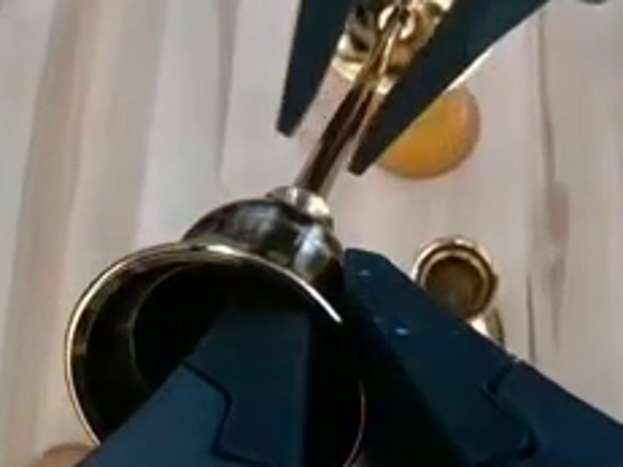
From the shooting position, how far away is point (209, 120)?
1.766 ft

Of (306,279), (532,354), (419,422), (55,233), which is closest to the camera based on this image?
(419,422)

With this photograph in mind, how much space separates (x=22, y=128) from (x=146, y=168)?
8.9cm

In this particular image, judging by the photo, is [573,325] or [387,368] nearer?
[387,368]

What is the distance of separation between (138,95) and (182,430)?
0.50 m

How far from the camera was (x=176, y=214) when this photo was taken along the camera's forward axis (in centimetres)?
52.4

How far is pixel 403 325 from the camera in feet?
0.28

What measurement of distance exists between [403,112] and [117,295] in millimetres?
117

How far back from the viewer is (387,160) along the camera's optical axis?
510 mm

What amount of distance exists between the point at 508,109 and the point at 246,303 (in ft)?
1.50

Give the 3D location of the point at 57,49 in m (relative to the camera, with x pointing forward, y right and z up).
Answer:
(0.562, -0.167, 0.121)

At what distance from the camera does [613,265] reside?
49.4cm

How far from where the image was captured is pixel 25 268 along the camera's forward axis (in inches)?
20.60

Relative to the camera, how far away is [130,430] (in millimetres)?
66

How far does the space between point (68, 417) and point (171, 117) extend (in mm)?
187

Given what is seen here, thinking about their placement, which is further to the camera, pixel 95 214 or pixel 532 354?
pixel 95 214

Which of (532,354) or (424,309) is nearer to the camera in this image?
(424,309)

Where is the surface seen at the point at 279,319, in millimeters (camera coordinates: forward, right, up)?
(88, -3, -8)

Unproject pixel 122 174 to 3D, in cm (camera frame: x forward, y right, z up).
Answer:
(53.4, -11.6, 3.7)

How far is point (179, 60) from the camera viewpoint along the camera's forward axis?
55.1 centimetres

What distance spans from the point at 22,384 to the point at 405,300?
454mm

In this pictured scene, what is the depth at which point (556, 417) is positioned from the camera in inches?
2.76

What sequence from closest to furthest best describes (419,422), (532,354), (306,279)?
(419,422), (306,279), (532,354)
